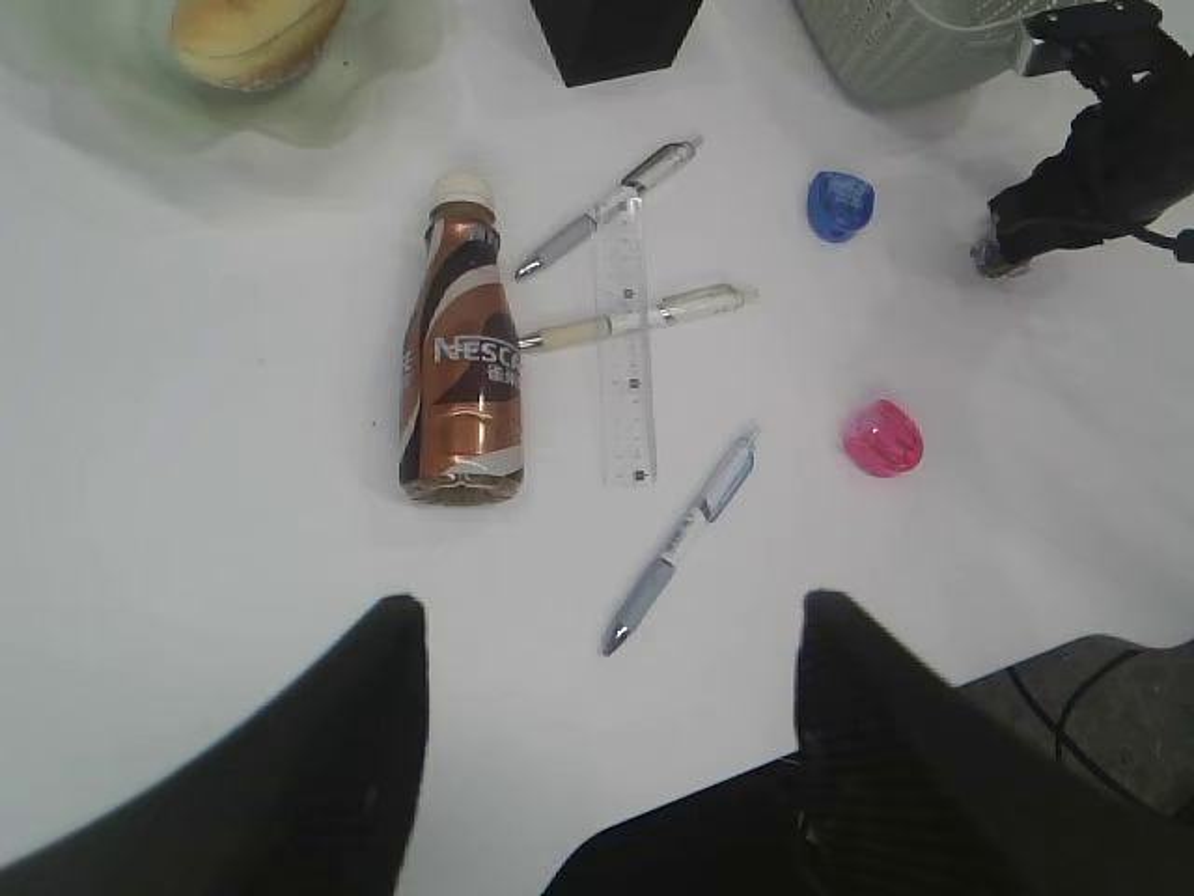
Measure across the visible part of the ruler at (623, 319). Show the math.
True size: about 16.0 cm
Edges: (618, 205), (631, 486)
Size in pixels = sqrt((631 - 618)^2 + (486 - 205)^2) = 281 px
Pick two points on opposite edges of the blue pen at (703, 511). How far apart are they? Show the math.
True size: about 14.7 cm
Edges: (605, 654), (758, 433)
Size in pixels = sqrt((758 - 605)^2 + (654 - 433)^2) = 269 px
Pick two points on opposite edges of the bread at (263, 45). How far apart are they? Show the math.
True size: about 7.3 cm
Edges: (172, 45), (321, 45)
Size in pixels = 321 - 172 = 149 px
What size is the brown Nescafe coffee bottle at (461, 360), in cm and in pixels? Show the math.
True size: about 16.4 cm
Edges: (461, 176), (461, 504)
Size in pixels = 504 - 176 = 328 px
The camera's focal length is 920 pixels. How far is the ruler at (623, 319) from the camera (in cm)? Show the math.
Distance from the camera = focal length * true size / size in pixels = 920 * 16.0 / 281 = 52.4 cm
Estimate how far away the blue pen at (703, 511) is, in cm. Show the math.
Distance from the camera = focal length * true size / size in pixels = 920 * 14.7 / 269 = 50.3 cm
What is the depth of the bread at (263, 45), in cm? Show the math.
Distance from the camera = focal length * true size / size in pixels = 920 * 7.3 / 149 = 45.1 cm
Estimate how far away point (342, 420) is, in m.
0.452
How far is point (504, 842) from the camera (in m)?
0.418
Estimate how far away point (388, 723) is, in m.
0.099
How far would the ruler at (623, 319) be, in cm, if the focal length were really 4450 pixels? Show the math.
Distance from the camera = focal length * true size / size in pixels = 4450 * 16.0 / 281 = 253.4 cm
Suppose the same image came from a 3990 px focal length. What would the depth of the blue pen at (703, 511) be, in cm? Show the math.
Distance from the camera = focal length * true size / size in pixels = 3990 * 14.7 / 269 = 218.0 cm
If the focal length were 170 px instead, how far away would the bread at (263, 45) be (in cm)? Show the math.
Distance from the camera = focal length * true size / size in pixels = 170 * 7.3 / 149 = 8.3 cm
